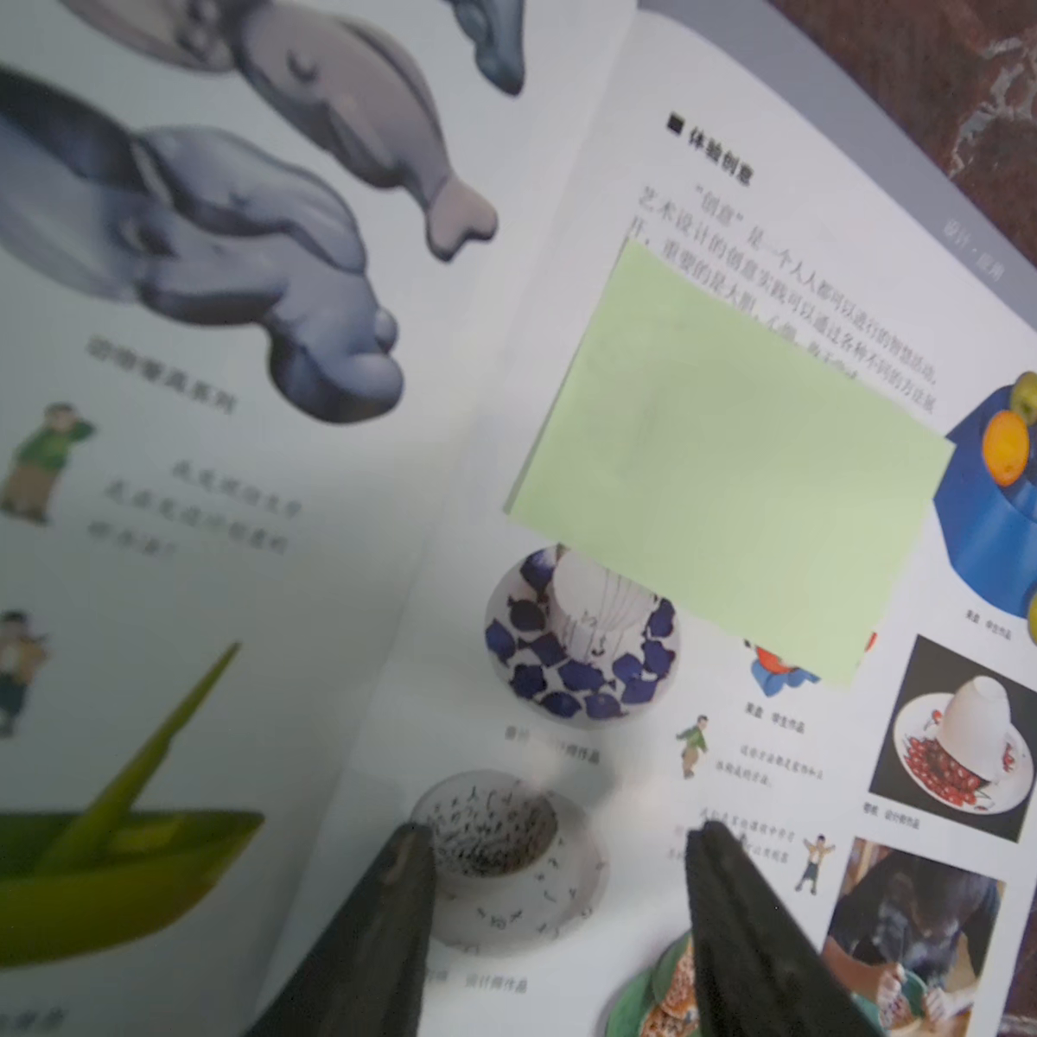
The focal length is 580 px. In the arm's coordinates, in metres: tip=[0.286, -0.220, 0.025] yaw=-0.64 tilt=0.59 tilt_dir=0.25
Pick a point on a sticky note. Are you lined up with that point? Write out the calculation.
Sticky note: at (727, 457)
Going straight down, the gripper lands at: (541, 820)
Gap right in the image: about 0.037 m
Gap up in the image: about 0.060 m
Image right, in the arm's axes = (cos(yaw), sin(yaw)) = (cos(-0.64), sin(-0.64)) = (0.802, -0.597)
Image up, in the arm's axes = (-sin(yaw), cos(yaw)) = (0.597, 0.802)
Move = gap right * image right + gap up * image up = 0.037 * (0.802, -0.597) + 0.060 * (0.597, 0.802) = (0.065, 0.026) m
Target = tip + move = (0.286, -0.220) + (0.065, 0.026) = (0.351, -0.194) m
Distance to move = sqrt(0.065^2 + 0.026^2) = 0.070 m
Lined up (within 0.02 m)? 0.070 >= 0.02, so no
